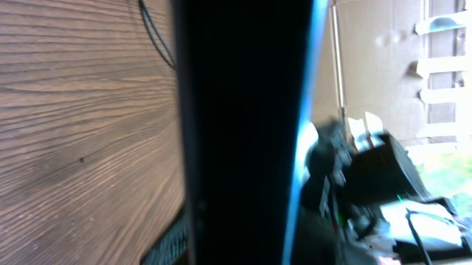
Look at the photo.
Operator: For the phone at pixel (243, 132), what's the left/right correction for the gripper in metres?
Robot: right by 0.003 m
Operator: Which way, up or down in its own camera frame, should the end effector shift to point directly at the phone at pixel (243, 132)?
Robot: up
